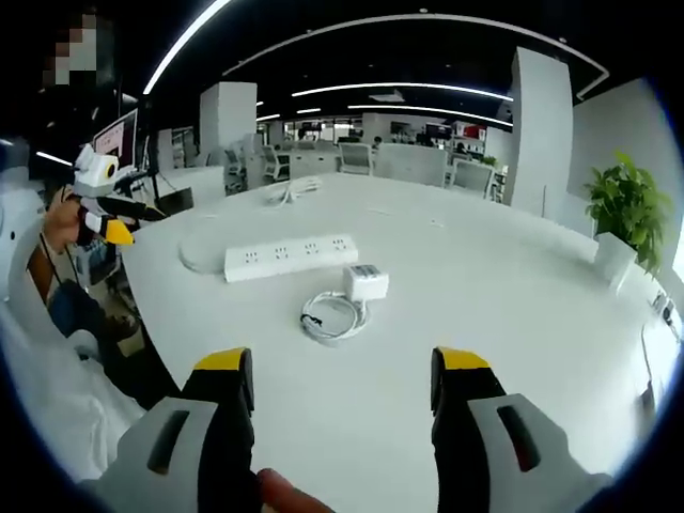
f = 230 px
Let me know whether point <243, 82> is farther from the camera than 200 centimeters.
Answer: Yes.
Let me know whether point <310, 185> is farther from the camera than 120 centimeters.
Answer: No.
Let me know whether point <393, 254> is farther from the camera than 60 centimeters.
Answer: No.
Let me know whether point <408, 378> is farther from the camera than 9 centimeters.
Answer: Yes.
